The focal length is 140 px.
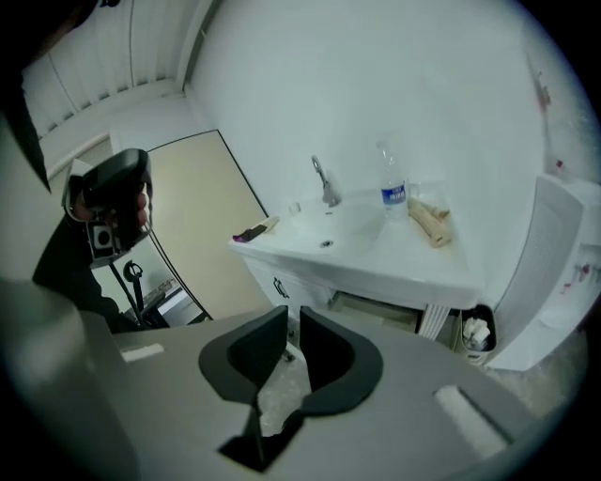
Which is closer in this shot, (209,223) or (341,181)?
(341,181)

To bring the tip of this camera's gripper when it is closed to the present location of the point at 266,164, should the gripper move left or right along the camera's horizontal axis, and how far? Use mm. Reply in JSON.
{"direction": "left", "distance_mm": 229}

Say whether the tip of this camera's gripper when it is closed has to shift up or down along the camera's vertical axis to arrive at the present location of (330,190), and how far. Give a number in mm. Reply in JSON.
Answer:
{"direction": "up", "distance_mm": 275}

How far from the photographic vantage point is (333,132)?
0.553 m

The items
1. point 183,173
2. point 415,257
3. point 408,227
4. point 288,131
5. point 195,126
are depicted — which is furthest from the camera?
point 195,126

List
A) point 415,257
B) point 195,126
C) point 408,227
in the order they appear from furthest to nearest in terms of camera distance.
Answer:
point 195,126, point 408,227, point 415,257

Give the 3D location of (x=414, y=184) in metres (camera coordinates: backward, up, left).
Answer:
(-0.446, 0.210, -0.452)

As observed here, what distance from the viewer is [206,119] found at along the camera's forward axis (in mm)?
1080

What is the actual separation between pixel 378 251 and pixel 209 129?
6.005 feet

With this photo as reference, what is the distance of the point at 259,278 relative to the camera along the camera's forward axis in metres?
0.881

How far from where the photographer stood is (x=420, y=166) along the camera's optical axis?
0.407 meters

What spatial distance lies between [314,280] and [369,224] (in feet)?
1.095

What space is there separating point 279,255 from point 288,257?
45mm

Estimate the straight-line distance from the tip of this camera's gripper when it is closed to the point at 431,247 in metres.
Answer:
0.306

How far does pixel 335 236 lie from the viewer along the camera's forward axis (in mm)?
690

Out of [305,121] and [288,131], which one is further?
[288,131]

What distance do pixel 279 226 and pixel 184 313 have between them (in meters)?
1.678

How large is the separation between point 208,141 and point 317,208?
119.7 centimetres

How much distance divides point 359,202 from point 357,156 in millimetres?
207

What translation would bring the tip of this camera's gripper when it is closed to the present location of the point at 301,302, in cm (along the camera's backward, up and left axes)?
(-52.3, -25.0, -2.1)

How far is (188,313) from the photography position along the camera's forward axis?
1363mm

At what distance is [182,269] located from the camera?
86.6cm

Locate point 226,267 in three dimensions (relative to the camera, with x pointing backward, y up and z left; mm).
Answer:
(-1052, -231, 575)

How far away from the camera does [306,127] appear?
2.008 feet

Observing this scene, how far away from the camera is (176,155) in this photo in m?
0.860

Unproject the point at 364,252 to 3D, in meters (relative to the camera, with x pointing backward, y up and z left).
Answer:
(-0.509, -0.053, -0.250)

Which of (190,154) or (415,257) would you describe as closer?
(415,257)
